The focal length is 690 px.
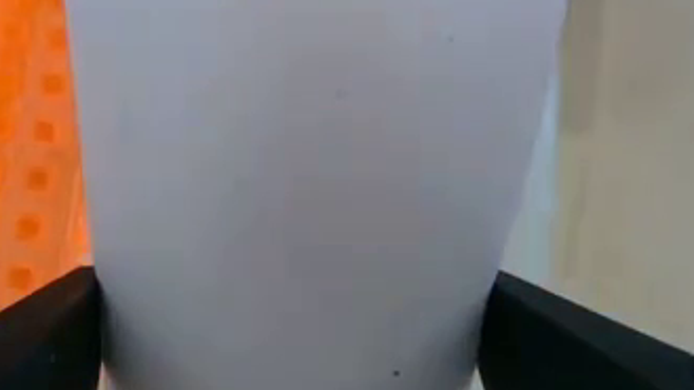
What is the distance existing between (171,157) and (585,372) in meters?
0.053

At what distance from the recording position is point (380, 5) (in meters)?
0.071

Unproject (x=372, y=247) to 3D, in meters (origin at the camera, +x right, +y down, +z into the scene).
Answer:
(0.003, 0.006, 0.082)

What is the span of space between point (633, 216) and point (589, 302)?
0.036 metres

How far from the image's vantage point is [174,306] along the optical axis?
0.280 ft

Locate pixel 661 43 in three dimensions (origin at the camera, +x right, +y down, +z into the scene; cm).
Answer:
(11.5, -5.7, 27.9)

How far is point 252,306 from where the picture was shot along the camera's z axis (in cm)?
8.3

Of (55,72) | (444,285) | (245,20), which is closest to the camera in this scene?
(245,20)

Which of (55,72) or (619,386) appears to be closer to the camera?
(619,386)

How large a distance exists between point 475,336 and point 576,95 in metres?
0.186

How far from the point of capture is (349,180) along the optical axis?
78 millimetres

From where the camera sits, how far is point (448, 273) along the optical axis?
90 mm

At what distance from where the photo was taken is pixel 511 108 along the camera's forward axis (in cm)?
8.6

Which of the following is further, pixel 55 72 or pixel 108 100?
pixel 55 72

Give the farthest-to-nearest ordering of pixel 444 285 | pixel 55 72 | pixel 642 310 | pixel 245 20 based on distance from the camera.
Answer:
1. pixel 642 310
2. pixel 55 72
3. pixel 444 285
4. pixel 245 20

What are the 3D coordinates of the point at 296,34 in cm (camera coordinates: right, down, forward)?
(-0.5, -1.6, 7.0)

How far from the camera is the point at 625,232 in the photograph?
10.28 inches

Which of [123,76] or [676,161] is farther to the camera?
[676,161]

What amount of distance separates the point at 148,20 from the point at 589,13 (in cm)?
23.7

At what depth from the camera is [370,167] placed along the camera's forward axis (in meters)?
0.078

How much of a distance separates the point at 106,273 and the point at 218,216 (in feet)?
0.079

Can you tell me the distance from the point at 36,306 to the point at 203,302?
2.3 cm

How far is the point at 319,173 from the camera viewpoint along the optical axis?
0.077 metres
